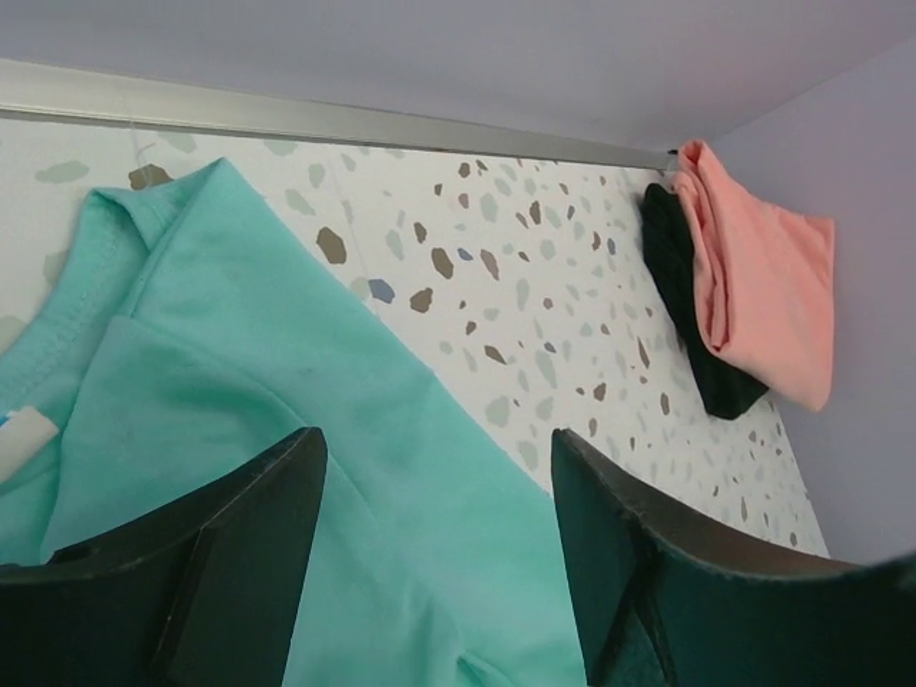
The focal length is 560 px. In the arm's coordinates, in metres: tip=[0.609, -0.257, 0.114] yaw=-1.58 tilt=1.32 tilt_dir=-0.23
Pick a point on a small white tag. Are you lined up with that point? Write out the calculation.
Small white tag: at (26, 430)
Spot straight below the gripper: (274, 484)
Gap right in the picture ≈ -0.082 m
Gap up in the picture ≈ 0.005 m
Picture right, in the arm's axes = (cos(yaw), sin(yaw)) = (cos(-1.58), sin(-1.58)) = (-0.009, -1.000)
Picture up, in the arm's axes = (-sin(yaw), cos(yaw)) = (1.000, -0.009)
Move = gap right × picture right + gap up × picture up = -0.082 × (-0.009, -1.000) + 0.005 × (1.000, -0.009) = (0.006, 0.082) m
Goal = tip + move = (0.609, -0.257) + (0.006, 0.082) = (0.615, -0.175) m
Length of the move = √(0.006² + 0.082²) = 0.082 m
Lined up (within 0.02 m)? 0.082 ≥ 0.02, so no
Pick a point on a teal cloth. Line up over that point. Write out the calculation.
Teal cloth: at (192, 337)
Spot straight below the gripper: (274, 484)
Gap right in the picture ≈ -0.043 m
Gap up in the picture ≈ 0.046 m
Picture right, in the arm's axes = (cos(yaw), sin(yaw)) = (cos(-1.58), sin(-1.58)) = (-0.009, -1.000)
Picture up, in the arm's axes = (-sin(yaw), cos(yaw)) = (1.000, -0.009)
Move = gap right × picture right + gap up × picture up = -0.043 × (-0.009, -1.000) + 0.046 × (1.000, -0.009) = (0.046, 0.043) m
Goal = tip + move = (0.609, -0.257) + (0.046, 0.043) = (0.655, -0.214) m
Length of the move = √(0.046² + 0.043²) = 0.063 m
Lined up already (within 0.02 m)? 0.063 ≥ 0.02, so no
